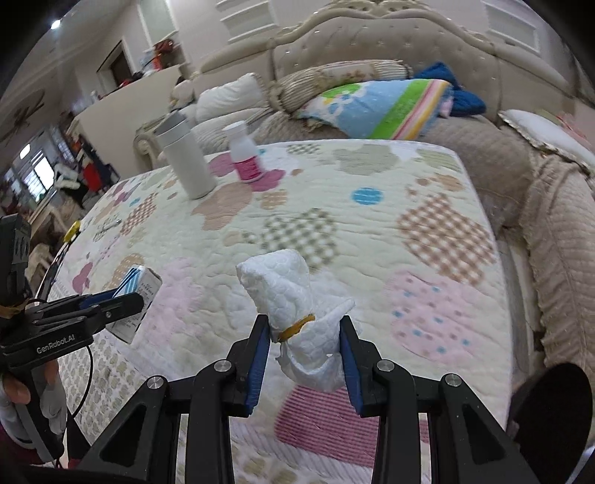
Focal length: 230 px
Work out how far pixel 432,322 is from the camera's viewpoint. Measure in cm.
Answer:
17.4 cm
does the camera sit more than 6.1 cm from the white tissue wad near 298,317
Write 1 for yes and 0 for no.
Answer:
1
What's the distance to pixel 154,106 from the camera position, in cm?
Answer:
129.2 cm
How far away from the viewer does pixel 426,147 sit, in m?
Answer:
0.354 m
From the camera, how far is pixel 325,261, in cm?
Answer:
24.1 cm
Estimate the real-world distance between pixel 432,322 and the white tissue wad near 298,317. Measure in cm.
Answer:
14.0 cm
